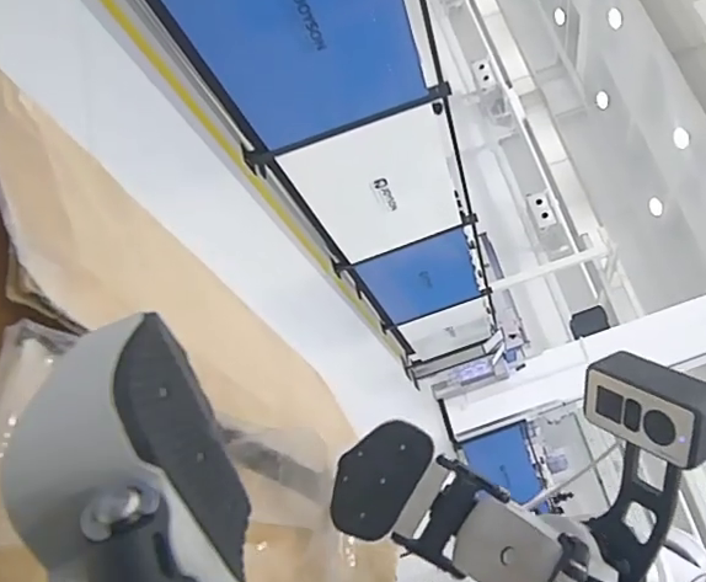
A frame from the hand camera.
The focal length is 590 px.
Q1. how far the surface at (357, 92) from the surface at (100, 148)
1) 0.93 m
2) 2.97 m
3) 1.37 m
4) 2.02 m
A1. 3

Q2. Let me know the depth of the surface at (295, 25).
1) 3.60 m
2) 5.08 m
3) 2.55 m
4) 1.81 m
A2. 3

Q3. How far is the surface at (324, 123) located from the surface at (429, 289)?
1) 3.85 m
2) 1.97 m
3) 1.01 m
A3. 2

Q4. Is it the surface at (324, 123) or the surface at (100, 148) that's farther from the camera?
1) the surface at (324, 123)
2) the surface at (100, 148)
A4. 1

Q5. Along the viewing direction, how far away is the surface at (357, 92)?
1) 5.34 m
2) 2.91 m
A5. 2

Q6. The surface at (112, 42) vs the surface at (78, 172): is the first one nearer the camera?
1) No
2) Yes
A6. 1

